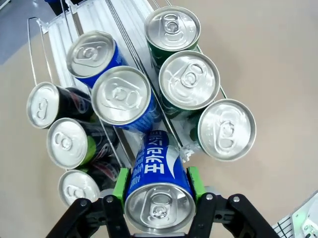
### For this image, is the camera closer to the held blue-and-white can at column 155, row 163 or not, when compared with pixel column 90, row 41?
yep

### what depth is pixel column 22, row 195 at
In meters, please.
about 0.292 m

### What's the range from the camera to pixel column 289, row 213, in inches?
about 10.4 in

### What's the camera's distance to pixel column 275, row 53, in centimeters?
about 28.2 cm

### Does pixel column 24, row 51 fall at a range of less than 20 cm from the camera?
nope

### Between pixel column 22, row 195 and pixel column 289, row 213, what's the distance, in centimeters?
about 57.9 cm

